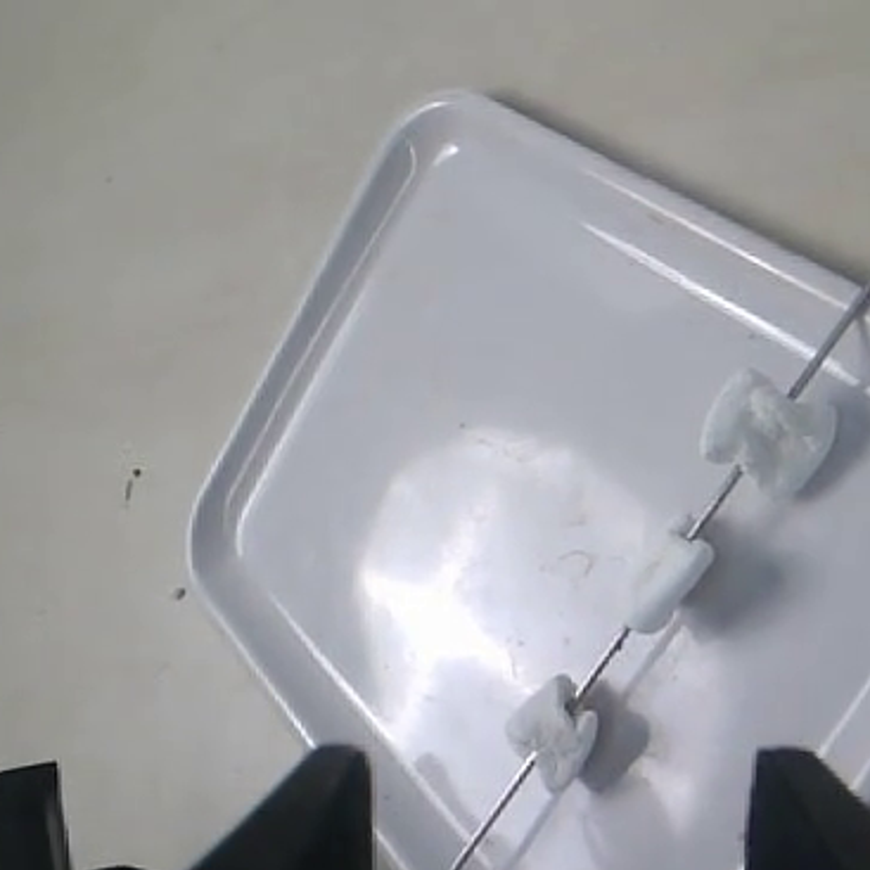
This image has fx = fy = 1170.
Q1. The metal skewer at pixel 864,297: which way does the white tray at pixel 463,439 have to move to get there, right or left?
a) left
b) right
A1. b

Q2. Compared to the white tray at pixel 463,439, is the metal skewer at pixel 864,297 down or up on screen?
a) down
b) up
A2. b

